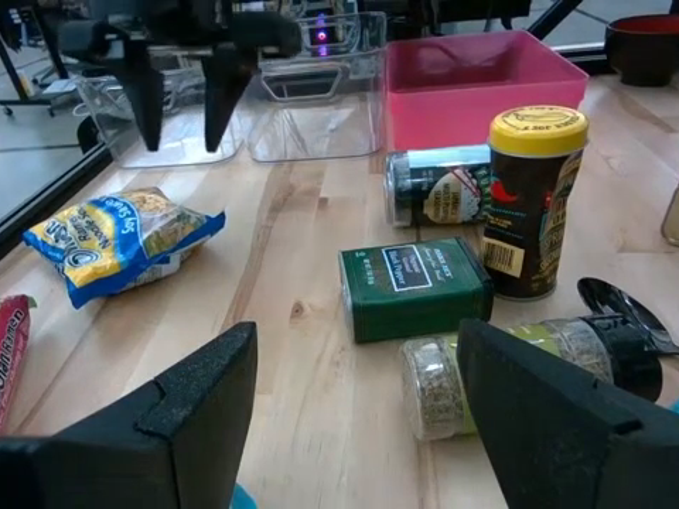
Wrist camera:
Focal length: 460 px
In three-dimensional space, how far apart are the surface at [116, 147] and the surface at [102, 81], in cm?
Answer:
Approximately 7.5 centimetres.
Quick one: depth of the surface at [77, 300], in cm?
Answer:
Approximately 29.5 centimetres.
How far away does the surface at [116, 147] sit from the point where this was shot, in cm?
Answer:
Approximately 50.4 centimetres.
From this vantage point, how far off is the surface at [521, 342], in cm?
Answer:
Approximately 9.2 centimetres.
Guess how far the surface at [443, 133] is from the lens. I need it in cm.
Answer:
Approximately 45.2 centimetres.
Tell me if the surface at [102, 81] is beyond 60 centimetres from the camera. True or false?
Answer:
False.
